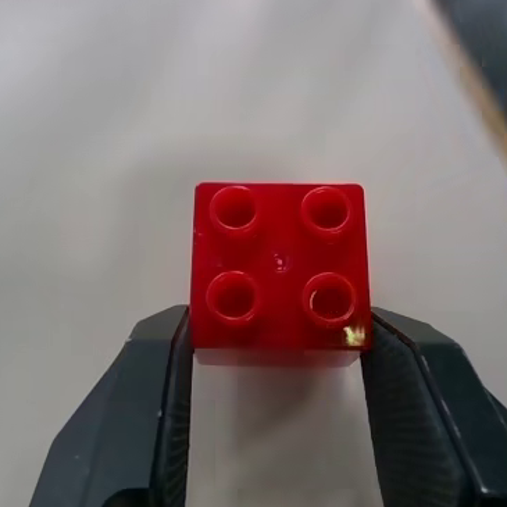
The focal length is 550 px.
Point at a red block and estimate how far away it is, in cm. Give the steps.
Pixel: (279, 254)
Edge pixels: (192, 273), (367, 273)
Span in the image = 367 − 192 = 175 px
Actual span ≈ 3.1 cm
Depth = focal length × actual span / span in the image = 550 × 3.1 / 175 = 9.7 cm
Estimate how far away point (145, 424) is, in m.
0.067
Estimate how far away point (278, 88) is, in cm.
15.3
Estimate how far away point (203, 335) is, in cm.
9.6
